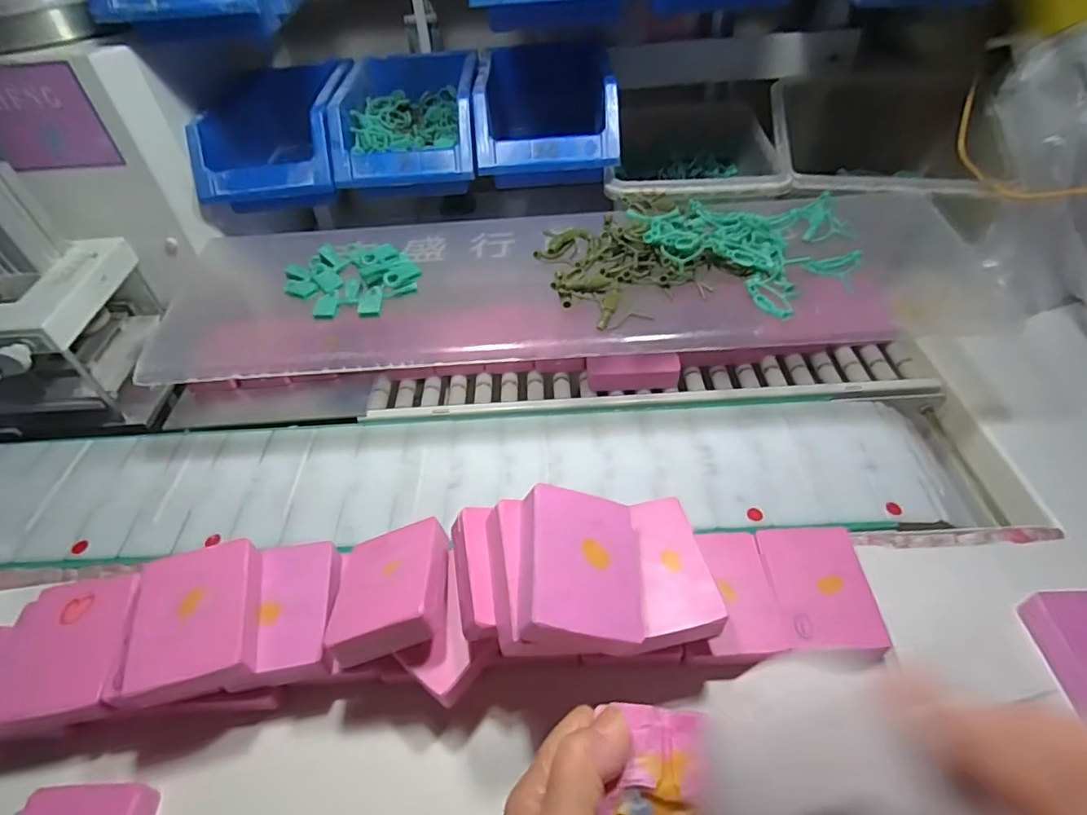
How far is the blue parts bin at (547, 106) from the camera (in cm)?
54.8
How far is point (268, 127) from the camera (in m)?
0.513
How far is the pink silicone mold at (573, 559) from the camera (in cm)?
29.1
